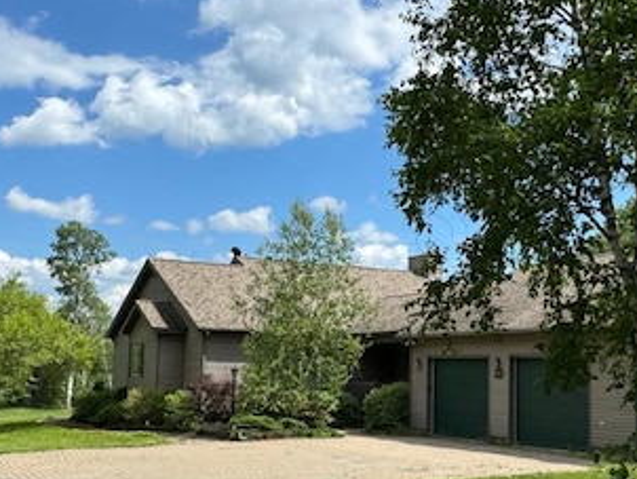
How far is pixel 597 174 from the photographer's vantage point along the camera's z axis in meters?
7.96

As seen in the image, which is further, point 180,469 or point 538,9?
point 180,469

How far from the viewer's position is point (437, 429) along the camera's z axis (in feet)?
72.2

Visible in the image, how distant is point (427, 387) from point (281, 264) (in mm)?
5049

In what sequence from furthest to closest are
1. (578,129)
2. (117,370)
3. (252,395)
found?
(117,370)
(252,395)
(578,129)

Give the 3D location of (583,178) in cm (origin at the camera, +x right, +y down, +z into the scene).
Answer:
(253, -58, 804)

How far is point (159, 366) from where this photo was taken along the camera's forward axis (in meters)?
27.5

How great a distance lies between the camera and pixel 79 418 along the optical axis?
2875 cm

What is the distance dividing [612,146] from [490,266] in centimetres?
180

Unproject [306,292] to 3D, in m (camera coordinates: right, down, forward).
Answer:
(-0.28, 1.40, 22.45)

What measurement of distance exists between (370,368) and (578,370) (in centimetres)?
1744

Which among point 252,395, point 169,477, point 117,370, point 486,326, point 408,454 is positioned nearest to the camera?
point 486,326

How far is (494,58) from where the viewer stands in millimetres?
9225

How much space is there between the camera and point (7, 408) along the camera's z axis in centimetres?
4673

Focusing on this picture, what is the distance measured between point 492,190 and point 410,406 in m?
16.1

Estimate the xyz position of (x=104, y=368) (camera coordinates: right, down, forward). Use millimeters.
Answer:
(-9629, 5887, 39433)

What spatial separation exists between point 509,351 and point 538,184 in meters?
12.3

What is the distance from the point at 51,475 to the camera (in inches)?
569

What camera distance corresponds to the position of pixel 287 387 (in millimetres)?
22262

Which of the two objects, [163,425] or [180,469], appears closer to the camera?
[180,469]

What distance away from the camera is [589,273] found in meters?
8.77

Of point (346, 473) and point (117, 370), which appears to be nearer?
point (346, 473)

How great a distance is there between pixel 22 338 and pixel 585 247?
59.7 feet
